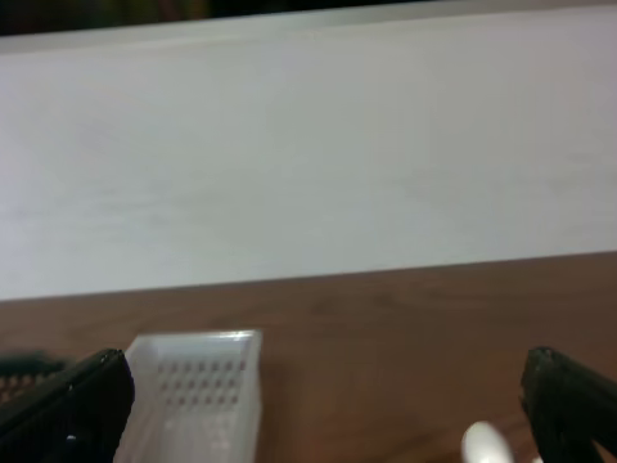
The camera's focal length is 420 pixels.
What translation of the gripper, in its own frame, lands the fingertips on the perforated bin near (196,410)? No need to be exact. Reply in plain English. About 12 centimetres left, 27 centimetres down and 23 centimetres forward.
